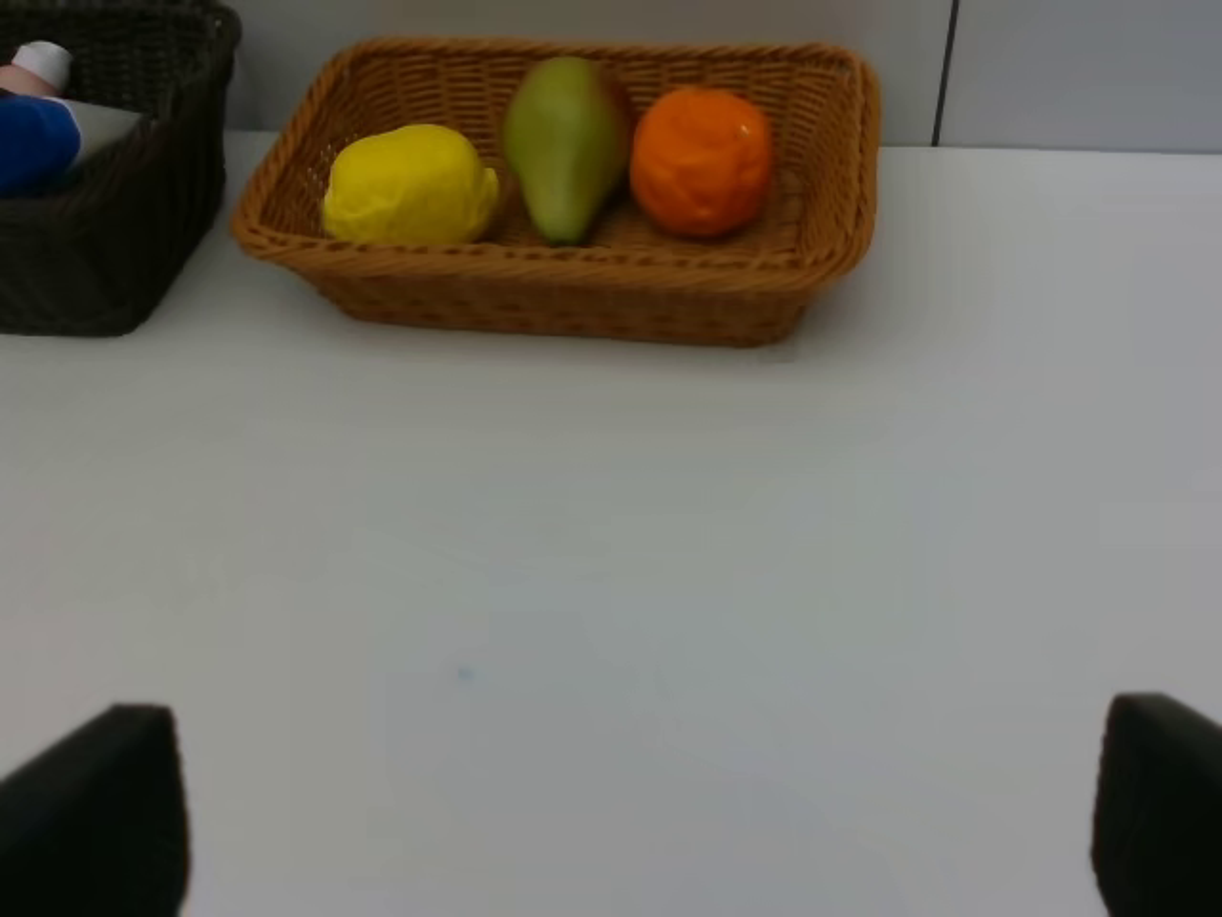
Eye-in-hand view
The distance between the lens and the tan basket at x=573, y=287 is 52.9 centimetres.
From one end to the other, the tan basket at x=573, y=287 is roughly 30.0 centimetres.
